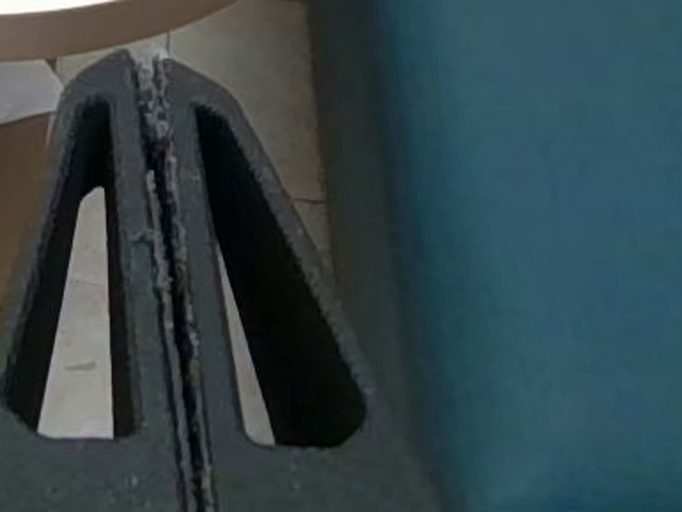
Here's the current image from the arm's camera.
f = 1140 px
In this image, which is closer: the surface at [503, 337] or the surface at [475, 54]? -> the surface at [503, 337]
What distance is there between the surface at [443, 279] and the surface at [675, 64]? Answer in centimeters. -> 23.6cm
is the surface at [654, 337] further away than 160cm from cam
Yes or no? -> no
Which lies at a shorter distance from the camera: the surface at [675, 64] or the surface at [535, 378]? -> the surface at [535, 378]
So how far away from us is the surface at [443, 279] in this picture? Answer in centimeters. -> 69.4cm
